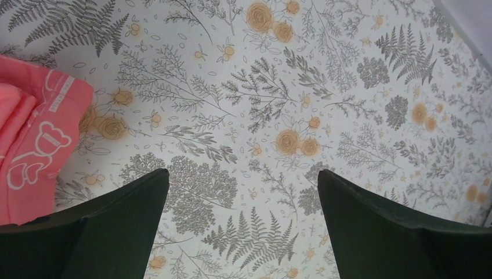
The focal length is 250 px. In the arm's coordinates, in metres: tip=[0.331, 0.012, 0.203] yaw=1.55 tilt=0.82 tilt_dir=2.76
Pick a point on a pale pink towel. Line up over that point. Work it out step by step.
Pale pink towel: at (45, 98)
Where the gripper would land: (192, 140)
Gap right in the image ~ -0.143 m
Gap up in the image ~ 0.049 m
Image right, in the arm's axes = (cos(yaw), sin(yaw)) = (cos(1.55), sin(1.55)) = (0.021, 1.000)
Image up, in the arm's axes = (-sin(yaw), cos(yaw)) = (-1.000, 0.021)
Move = gap right * image right + gap up * image up = -0.143 * (0.021, 1.000) + 0.049 * (-1.000, 0.021) = (-0.052, -0.142) m
Goal = tip + move = (0.331, 0.012) + (-0.052, -0.142) = (0.279, -0.130) m
Length of the move = sqrt((-0.052)**2 + (-0.142)**2) = 0.151 m
Lined up already (within 0.02 m)? 0.151 >= 0.02, so no
